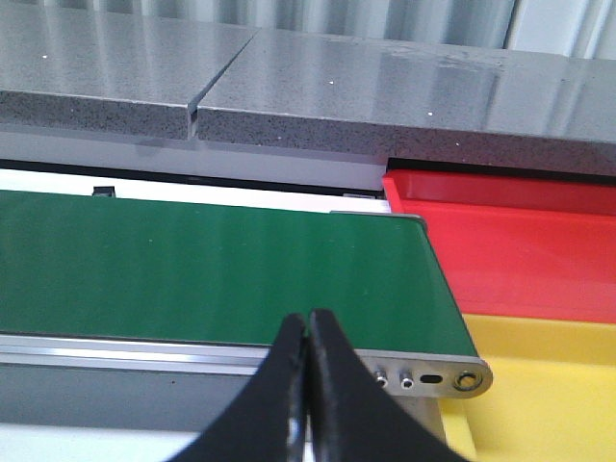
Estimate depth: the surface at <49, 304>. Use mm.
264 millimeters

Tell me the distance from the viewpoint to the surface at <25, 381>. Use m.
0.258 meters

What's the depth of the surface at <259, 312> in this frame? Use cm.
27.2 centimeters

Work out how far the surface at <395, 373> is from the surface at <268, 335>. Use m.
0.070 meters

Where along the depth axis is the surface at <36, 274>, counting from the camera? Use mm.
285 millimeters

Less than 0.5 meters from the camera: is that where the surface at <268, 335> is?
yes

